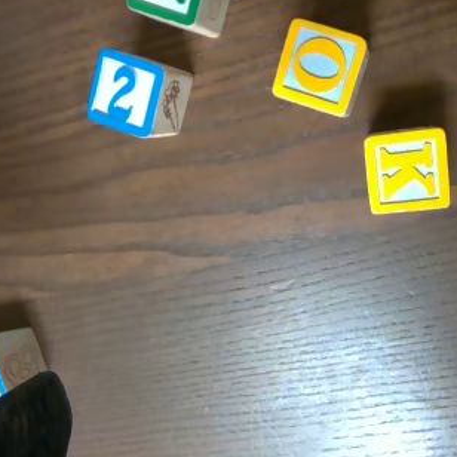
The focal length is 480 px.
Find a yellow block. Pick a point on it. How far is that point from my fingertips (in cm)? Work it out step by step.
Where the fingertips would meet: at (295, 400), depth ≈ 9.5 cm
Yellow block: at (319, 46), depth ≈ 17.8 cm
Ahead = object depth - fingertip depth = 17.8 - 9.5 = 8.3 cm
Right of the fingertips ≈ 0.9 cm
Down from the fingertips ≈ -10.0 cm
Total distance = sqrt(ahead^2 + right^2 + down^2) = sqrt(8.3^2 + 0.9^2 + (-10.0)^2) = 13.0 cm
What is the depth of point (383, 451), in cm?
24.4
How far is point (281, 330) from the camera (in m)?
0.239
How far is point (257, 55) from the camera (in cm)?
21.3
